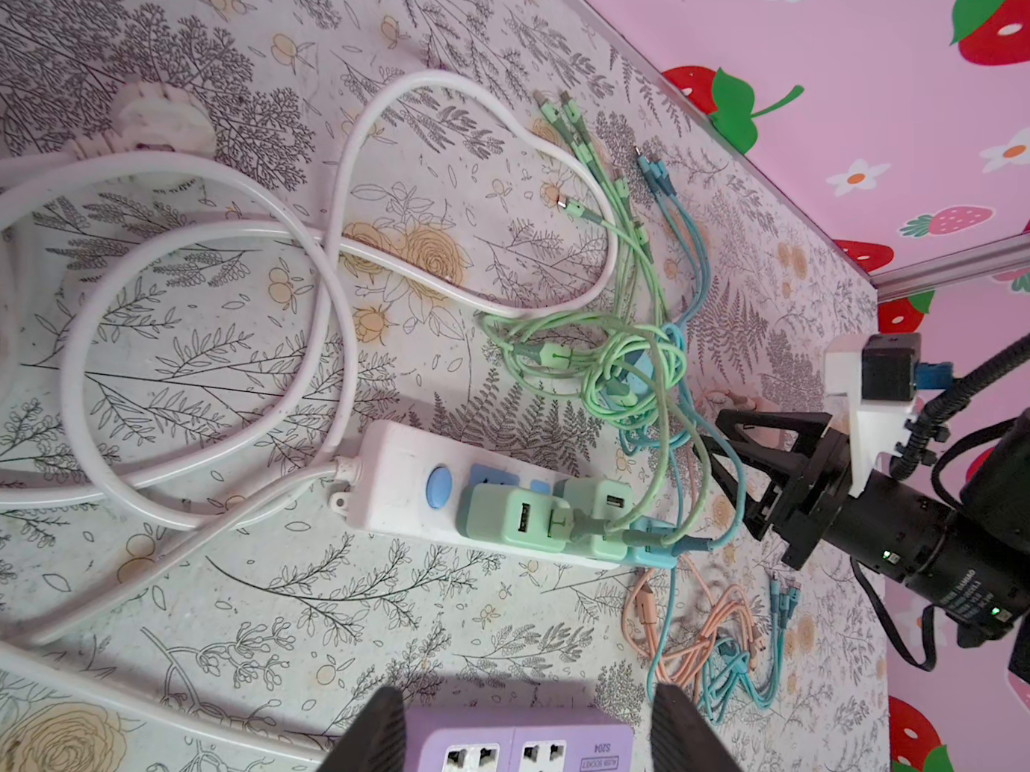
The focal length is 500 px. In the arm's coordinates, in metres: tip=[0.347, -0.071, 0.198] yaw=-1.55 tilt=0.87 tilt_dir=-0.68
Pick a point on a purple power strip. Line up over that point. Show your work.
Purple power strip: pixel (500, 768)
Spot straight below the gripper: (300, 585)
Offset right in the picture ≈ 0.099 m
Offset up in the picture ≈ -0.092 m
Picture right, in the arm's axes = (cos(yaw), sin(yaw)) = (cos(-1.55), sin(-1.55)) = (0.021, -1.000)
Picture up, in the arm's axes = (-sin(yaw), cos(yaw)) = (1.000, 0.021)
Move = offset right * picture right + offset up * picture up = 0.099 * (0.021, -1.000) + (-0.092) * (1.000, 0.021) = (-0.090, -0.101) m
Target = tip + move = (0.347, -0.071) + (-0.090, -0.101) = (0.257, -0.172) m
Length of the move = sqrt((-0.090)^2 + (-0.101)^2) = 0.135 m
Lined up to begin with (within 0.02 m)? 0.135 >= 0.02, so no
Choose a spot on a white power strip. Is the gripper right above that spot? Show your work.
White power strip: pixel (420, 472)
Spot straight below the gripper: (300, 585)
Offset right in the picture ≈ 0.046 m
Offset up in the picture ≈ 0.050 m
Picture right, in the arm's axes = (cos(yaw), sin(yaw)) = (cos(-1.55), sin(-1.55)) = (0.021, -1.000)
Picture up, in the arm's axes = (-sin(yaw), cos(yaw)) = (1.000, 0.021)
Move = offset right * picture right + offset up * picture up = 0.046 * (0.021, -1.000) + 0.050 * (1.000, 0.021) = (0.051, -0.045) m
Target = tip + move = (0.347, -0.071) + (0.051, -0.045) = (0.398, -0.116) m
Length of the move = sqrt(0.051^2 + (-0.045)^2) = 0.068 m
Lined up (within 0.02 m)? 0.068 >= 0.02, so no
